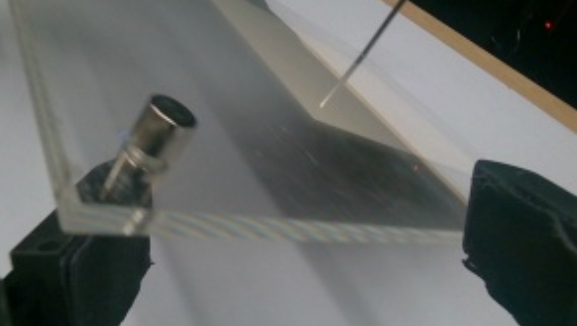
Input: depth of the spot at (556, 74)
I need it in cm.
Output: 181.5
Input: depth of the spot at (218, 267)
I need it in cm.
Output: 21.3
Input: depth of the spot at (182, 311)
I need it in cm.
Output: 19.2
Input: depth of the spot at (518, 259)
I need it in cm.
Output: 8.3
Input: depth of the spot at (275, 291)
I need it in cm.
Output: 21.1
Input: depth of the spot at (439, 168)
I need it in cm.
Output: 31.8
